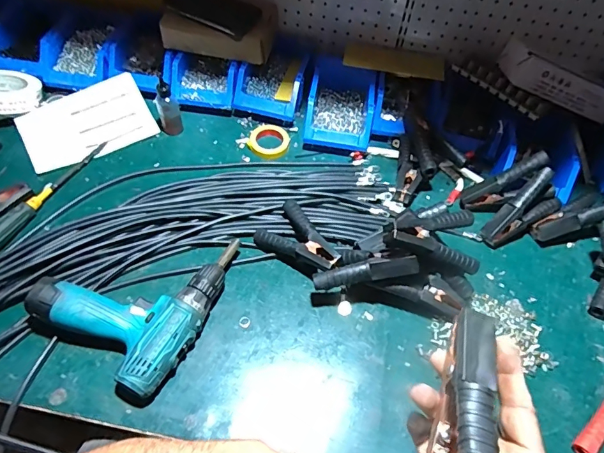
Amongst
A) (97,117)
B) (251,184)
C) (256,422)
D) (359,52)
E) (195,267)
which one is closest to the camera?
(256,422)

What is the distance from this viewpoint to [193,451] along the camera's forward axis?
0.335 meters

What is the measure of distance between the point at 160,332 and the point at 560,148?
2.366ft

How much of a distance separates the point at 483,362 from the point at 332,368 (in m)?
0.274

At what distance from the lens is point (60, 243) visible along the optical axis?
0.626 m

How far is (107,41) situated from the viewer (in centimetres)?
80.0

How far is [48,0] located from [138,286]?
26.58 inches

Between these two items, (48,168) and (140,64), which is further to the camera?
(140,64)

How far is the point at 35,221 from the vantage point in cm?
65.4

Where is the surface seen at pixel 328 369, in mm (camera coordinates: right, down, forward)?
(34, 183, 559)

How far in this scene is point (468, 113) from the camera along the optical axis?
0.808 m

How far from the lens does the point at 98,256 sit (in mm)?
622

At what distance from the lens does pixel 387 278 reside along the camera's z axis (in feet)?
1.872

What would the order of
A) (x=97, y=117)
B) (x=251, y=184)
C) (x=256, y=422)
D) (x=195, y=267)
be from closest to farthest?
1. (x=256, y=422)
2. (x=195, y=267)
3. (x=251, y=184)
4. (x=97, y=117)

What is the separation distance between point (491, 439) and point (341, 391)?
0.926ft

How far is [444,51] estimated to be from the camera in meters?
0.834

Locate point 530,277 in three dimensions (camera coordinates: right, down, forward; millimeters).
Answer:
(344, 77, 659)

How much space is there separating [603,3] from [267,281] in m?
0.707

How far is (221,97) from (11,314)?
480mm

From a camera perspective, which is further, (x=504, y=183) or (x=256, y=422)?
(x=504, y=183)

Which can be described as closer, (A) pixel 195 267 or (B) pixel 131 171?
(A) pixel 195 267

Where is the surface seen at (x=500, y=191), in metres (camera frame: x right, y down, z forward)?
(0.317, -0.056, 0.697)

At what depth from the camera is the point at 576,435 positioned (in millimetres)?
524
